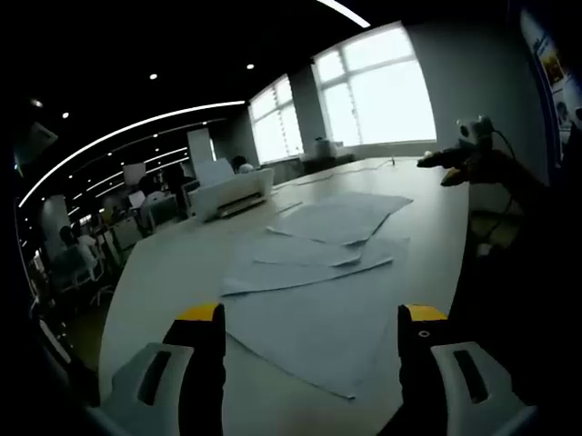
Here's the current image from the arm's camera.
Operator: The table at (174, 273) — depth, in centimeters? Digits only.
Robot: 37.4
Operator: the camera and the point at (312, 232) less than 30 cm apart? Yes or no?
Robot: no
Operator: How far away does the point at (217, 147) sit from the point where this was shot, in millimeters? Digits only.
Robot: 5945
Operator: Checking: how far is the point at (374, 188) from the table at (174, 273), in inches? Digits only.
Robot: 29.5
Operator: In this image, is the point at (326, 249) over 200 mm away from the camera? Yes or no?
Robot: yes
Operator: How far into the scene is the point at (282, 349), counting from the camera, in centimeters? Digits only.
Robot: 17.4
